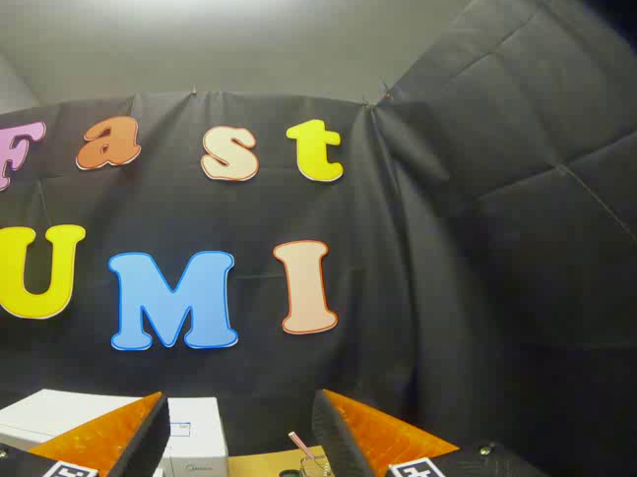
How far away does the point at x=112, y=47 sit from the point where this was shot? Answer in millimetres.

Approximately 1564 millimetres

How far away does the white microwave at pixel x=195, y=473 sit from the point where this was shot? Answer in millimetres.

Approximately 278 millimetres

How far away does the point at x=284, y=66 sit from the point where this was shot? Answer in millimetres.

Approximately 2048 millimetres

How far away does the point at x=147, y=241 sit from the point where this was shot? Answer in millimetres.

Approximately 801 millimetres

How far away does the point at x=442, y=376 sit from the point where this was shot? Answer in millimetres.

Approximately 675 millimetres

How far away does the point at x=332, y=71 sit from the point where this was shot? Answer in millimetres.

Approximately 2133 millimetres

